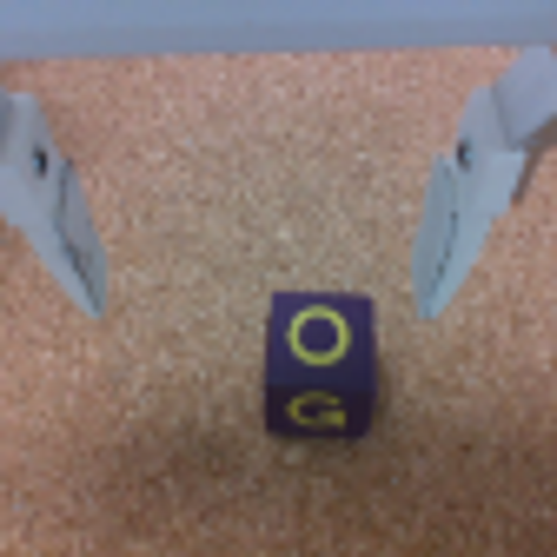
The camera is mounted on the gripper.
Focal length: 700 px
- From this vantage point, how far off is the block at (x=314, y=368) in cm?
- 21.6 centimetres
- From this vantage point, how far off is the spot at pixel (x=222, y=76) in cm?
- 36.3 centimetres
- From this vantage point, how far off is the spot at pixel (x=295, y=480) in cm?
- 22.8 centimetres
